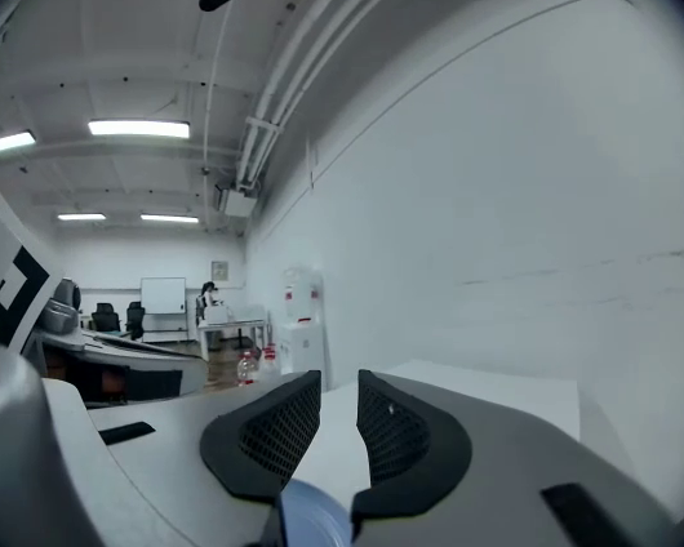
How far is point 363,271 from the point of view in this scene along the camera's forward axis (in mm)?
1156

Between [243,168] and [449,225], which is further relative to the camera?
[243,168]

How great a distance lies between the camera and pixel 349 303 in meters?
1.263

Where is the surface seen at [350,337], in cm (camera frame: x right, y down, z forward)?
(5.6, 41.9, 124.0)

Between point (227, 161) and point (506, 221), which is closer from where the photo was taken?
point (506, 221)

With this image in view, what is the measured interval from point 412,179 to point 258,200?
12.235 ft

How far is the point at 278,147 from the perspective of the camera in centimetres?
281.0

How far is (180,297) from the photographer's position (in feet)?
13.213

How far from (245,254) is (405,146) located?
5165 millimetres

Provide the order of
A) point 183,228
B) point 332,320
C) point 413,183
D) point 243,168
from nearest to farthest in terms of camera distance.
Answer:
point 413,183
point 332,320
point 243,168
point 183,228

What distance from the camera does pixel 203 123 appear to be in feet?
6.505

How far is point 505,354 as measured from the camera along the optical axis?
0.522 metres

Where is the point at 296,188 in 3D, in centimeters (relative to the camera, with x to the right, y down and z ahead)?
(-52.2, -97.3, 211.5)

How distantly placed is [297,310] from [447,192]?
4.151ft

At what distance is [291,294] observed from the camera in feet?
4.928

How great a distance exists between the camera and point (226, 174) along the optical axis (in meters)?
2.822

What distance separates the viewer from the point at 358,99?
1.208 meters

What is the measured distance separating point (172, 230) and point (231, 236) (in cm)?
166.0

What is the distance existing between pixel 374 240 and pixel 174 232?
5.687 meters

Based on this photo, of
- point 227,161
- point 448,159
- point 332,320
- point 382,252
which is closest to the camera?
point 448,159

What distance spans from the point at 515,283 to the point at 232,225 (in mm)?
5700

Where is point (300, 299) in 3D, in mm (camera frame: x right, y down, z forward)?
(-330, 209, 1509)

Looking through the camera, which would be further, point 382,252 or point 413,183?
point 382,252
